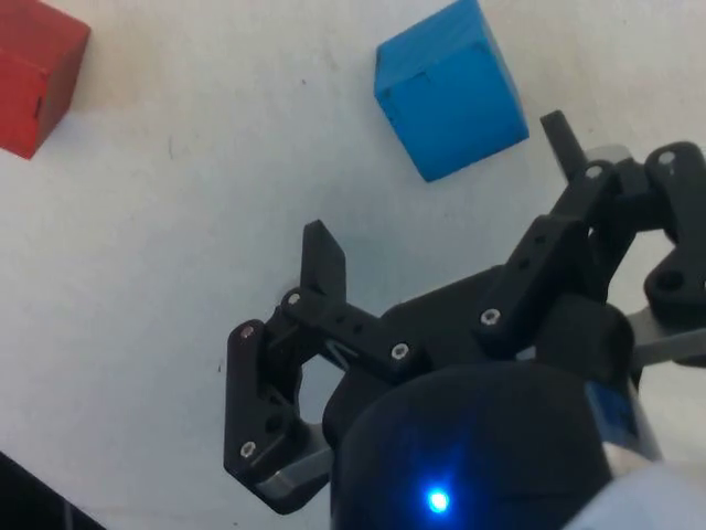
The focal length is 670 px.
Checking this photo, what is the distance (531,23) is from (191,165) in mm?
183

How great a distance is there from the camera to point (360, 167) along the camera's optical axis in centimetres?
35.1

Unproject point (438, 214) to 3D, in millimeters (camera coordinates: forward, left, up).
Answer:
(368, -46, 34)

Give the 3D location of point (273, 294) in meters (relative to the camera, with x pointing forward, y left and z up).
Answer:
(0.416, 0.051, -0.011)

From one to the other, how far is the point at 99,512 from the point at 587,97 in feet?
1.753

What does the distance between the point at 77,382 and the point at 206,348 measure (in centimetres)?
10.8

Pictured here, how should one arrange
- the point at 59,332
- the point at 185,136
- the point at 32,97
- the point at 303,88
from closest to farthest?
the point at 32,97 < the point at 303,88 < the point at 185,136 < the point at 59,332

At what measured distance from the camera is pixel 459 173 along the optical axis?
350 mm

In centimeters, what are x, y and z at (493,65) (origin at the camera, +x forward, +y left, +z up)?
(26.0, -5.3, 8.1)

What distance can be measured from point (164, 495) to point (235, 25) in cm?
42.1

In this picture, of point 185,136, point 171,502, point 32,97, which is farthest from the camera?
point 171,502

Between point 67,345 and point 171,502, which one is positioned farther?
point 171,502

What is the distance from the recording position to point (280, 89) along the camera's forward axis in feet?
1.070

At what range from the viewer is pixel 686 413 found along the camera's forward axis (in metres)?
0.467

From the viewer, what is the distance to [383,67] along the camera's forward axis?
286 millimetres

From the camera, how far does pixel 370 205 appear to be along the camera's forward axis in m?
0.367

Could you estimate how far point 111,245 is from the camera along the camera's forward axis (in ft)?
1.307

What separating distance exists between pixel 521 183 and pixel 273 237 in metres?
0.141

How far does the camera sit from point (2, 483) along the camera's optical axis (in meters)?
0.564

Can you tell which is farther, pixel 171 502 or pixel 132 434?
pixel 171 502

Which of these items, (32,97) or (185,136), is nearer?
(32,97)

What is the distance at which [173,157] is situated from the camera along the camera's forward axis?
1.166ft

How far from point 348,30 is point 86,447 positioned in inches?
15.78
